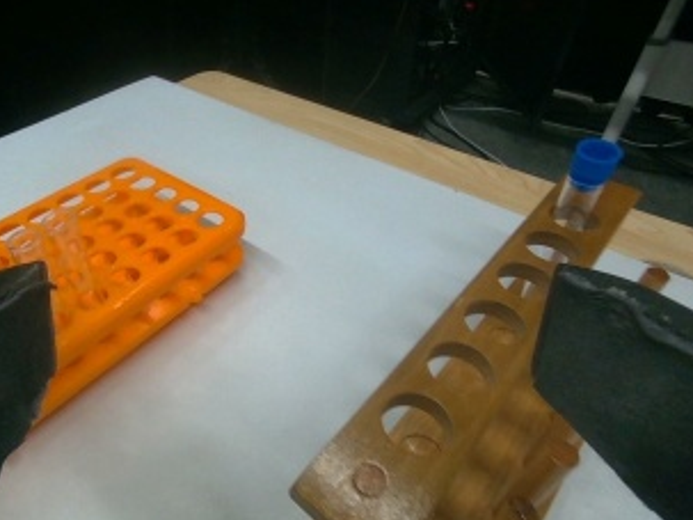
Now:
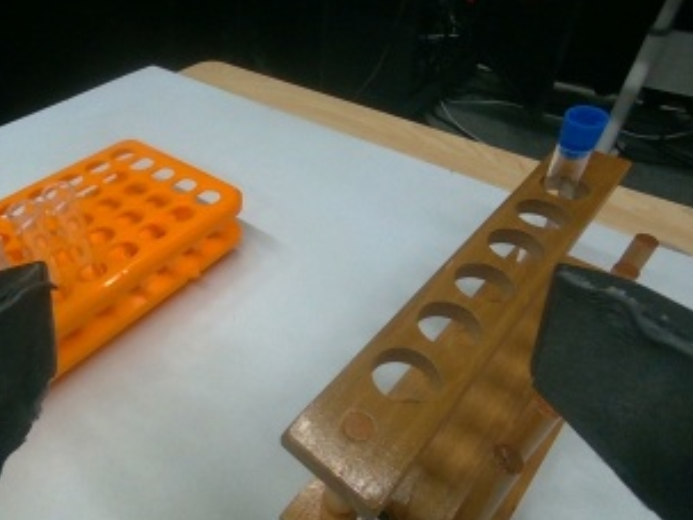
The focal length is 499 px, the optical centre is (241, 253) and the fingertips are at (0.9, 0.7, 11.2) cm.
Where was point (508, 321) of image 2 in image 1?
[520, 364]
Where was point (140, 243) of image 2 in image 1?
[143, 268]
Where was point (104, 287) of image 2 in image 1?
[105, 314]
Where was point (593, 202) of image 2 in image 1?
[603, 235]
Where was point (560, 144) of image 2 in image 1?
[570, 175]
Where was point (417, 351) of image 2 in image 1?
[428, 397]
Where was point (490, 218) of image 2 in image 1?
[500, 251]
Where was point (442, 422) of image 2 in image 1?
[455, 475]
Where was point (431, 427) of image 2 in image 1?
[443, 481]
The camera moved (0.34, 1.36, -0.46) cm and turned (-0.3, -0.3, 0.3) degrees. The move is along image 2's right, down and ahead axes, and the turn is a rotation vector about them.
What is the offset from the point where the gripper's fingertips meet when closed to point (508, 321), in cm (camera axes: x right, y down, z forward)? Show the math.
In image 1: (520, 364)
Lens distortion: small
Corrected for the turn = (520, 364) rotated by (0.3, 0.3, -0.3) degrees = (524, 360)
Disparity in y = 360 - 321 = 39 px
Pixels from centre = 360 - 253 = 107 px
Depth = (focal length · move down - pixels from centre · move ahead) / disparity = (499 · 1.36 - 107 · (-0.46)) / 39 = (678.64 - (-49.22)) / 39 = 727.86 / 39 = 18.7 cm
Right of the camera = (x - centre x) · depth / focal length = (508 - 241) · 18.7 / 499 = 10.0 cm
Down from the camera = (y - centre y) · depth / focal length = (321 - 253) · 18.7 / 499 = 2.5 cm
Offset = (right, down, depth) - fingertips = (10.0, 2.5, 18.7) - (0.9, 0.7, 11.2) = (9.1, 1.8, 7.5) cm
Between the fingers? no
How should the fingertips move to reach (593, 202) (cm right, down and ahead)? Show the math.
In image 1: (603, 235)
Lens distortion: small
Corrected for the turn = (603, 235) rotated by (0.3, 0.3, -0.3) degrees = (607, 230)
Disparity in y = 230 - 202 = 28 px
Pixels from centre = 230 - 253 = -23 px
Depth = (focal length · move down - pixels from centre · move ahead) / disparity = (499 · 1.36 - (-23) · (-0.46)) / 28 = (678.64 - 10.58) / 28 = 668.06 / 28 = 23.9 cm
Right of the camera = (x - centre x) · depth / focal length = (593 - 241) · 23.9 / 499 = 16.9 cm
Down from the camera = (y - centre y) · depth / focal length = (202 - 253) · 23.9 / 499 = -2.4 cm
Offset = (right, down, depth) - fingertips = (16.9, -2.4, 23.9) - (0.9, 0.7, 11.2) = (16.0, -3.1, 12.7) cm
Between the fingers? no
